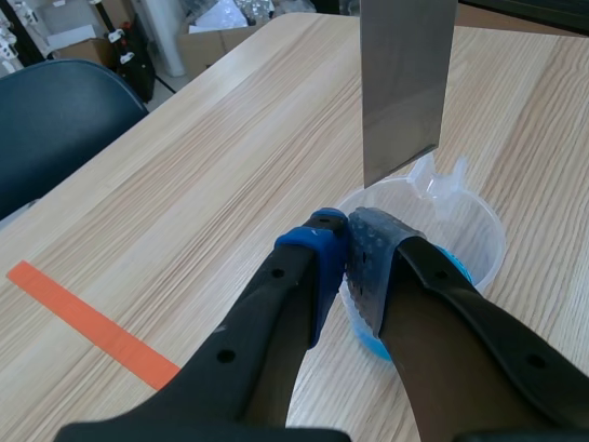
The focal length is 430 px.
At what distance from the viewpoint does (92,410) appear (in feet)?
0.935

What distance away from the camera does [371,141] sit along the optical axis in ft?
0.530

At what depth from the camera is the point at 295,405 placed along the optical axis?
261 millimetres

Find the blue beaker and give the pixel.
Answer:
[470, 237]

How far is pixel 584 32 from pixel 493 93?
0.899 ft

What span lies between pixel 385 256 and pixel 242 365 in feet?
0.178

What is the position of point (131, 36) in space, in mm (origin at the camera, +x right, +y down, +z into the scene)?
(-841, -955, 2227)

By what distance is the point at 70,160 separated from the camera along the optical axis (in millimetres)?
527

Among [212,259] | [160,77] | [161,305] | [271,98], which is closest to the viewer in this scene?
[161,305]

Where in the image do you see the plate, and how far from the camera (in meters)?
[405, 63], 0.148 meters

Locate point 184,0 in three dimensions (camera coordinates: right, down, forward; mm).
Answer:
(-600, -1203, 2350)

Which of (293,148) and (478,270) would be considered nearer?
(478,270)

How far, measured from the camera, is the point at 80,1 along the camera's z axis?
2126 mm

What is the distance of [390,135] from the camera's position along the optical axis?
0.166 metres

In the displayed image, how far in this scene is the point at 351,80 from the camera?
515 mm

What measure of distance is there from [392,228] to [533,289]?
0.223m

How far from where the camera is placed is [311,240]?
109 millimetres

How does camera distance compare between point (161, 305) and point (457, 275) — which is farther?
point (161, 305)

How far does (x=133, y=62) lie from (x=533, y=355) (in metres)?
2.425
